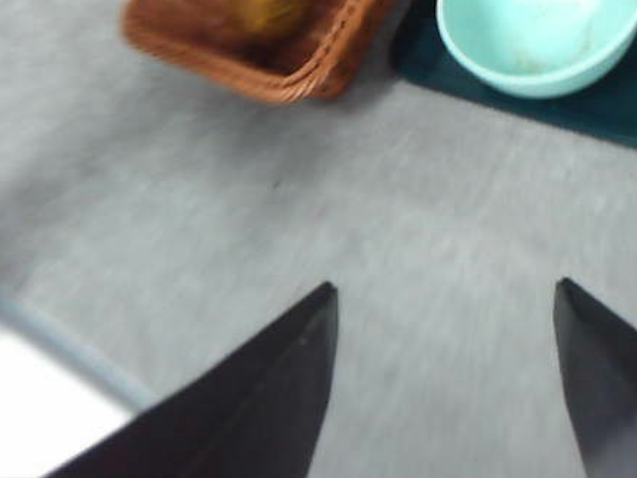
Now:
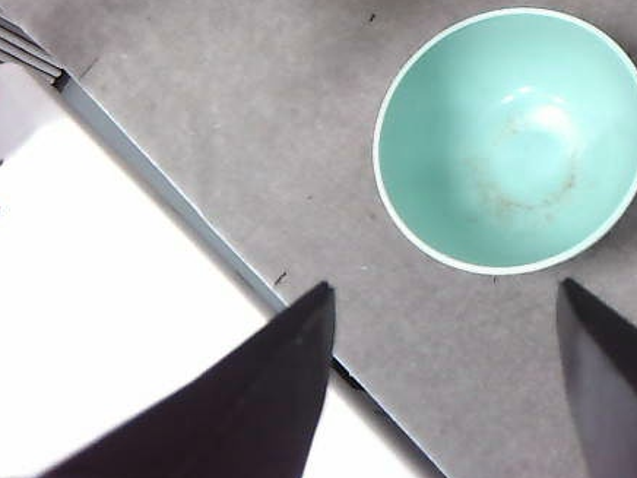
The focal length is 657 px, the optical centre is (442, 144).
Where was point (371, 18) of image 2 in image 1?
[276, 184]
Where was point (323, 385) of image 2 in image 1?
on the gripper
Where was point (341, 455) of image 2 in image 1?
out of view
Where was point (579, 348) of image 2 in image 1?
on the gripper
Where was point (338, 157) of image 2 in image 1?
[267, 315]
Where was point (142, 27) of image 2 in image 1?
[68, 234]
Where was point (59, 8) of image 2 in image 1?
out of view
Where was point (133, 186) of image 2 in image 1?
[80, 386]
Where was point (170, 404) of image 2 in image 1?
on the gripper
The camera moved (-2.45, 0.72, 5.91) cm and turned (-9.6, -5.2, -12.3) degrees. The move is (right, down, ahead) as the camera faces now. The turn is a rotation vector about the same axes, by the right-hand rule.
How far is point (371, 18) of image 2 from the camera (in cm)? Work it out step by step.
Match in image 1: (276, 184)
Lens distortion: small
Without the rotation = (276, 184) rotated by (9.6, 5.2, 12.3) degrees = (344, 45)
Disparity in x = 344 - 371 = -27 px
Pixels from centre = 344 - 442 = -98 px
Depth = (focal length * move right - pixels from centre * move ahead) / disparity = (657 * (-2.45) - (-98) * 5.91) / (-27) = (-1609.65 - (-579.18)) / (-27) = -1030.47 / (-27) = 38.2 cm
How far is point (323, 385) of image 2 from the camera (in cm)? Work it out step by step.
Match in image 1: it moves with the camera, so can't triangulate
Depth: about 11.3 cm
